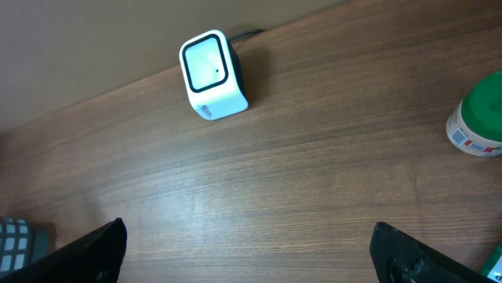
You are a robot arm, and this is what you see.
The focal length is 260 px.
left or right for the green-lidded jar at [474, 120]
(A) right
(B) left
(A) right
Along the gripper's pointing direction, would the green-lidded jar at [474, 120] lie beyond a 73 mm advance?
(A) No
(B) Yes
(B) Yes
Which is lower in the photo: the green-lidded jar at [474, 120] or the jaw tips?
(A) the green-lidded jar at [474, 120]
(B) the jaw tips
(B) the jaw tips
